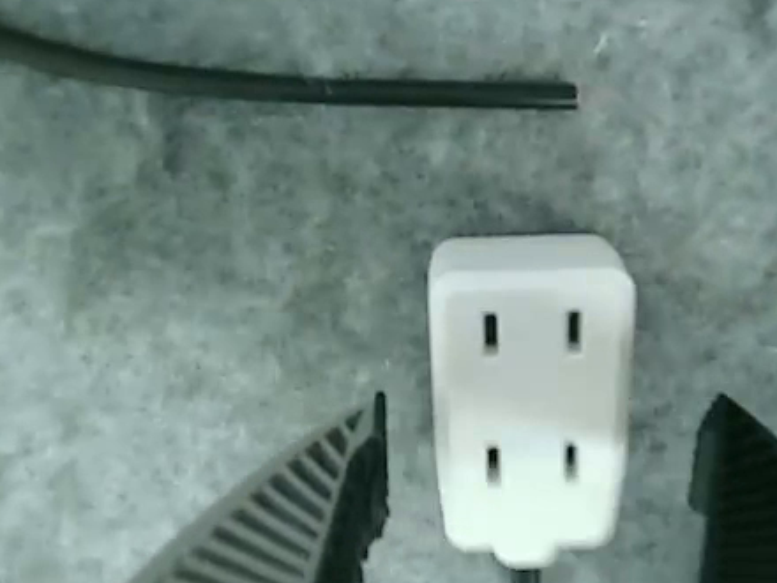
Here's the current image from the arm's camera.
> Compute the real length of the white socket block @ (530, 311).
2.1 in
> how wide would u say the white socket block @ (530, 311) is
1.2 in
